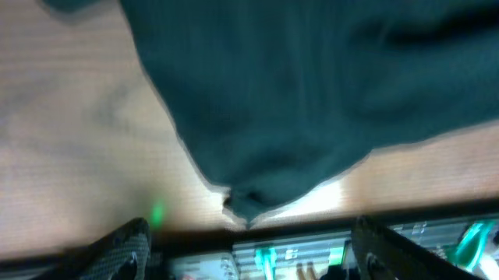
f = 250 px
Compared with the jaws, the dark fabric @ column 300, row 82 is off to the right.
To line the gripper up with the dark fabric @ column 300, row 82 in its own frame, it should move 3.5 cm right and 3.1 cm up.
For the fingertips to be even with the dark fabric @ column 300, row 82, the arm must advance 10.6 cm.
